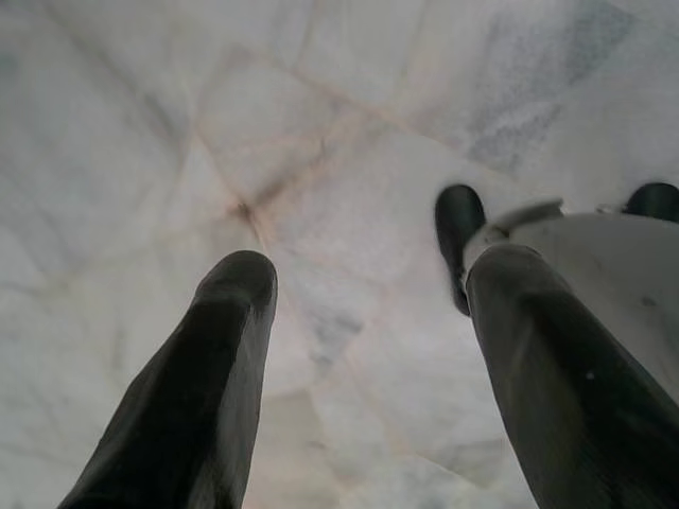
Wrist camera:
Which has the larger depth value, the spot at (599, 62) or the spot at (174, 130)?
Answer: The spot at (174, 130)
Quick one: depth of the spot at (430, 70)? (in centimeters)
Answer: 56.7 cm
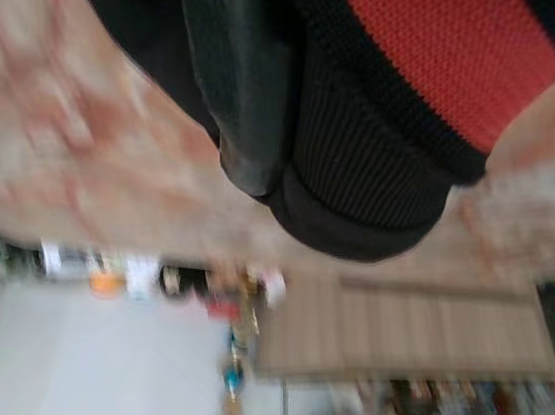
Which has the larger depth value, the spot at (399, 199) or the spot at (250, 183)?
Answer: The spot at (250, 183)
Quick one: depth of the spot at (285, 220)? (in centimeters)
Answer: 8.5 cm
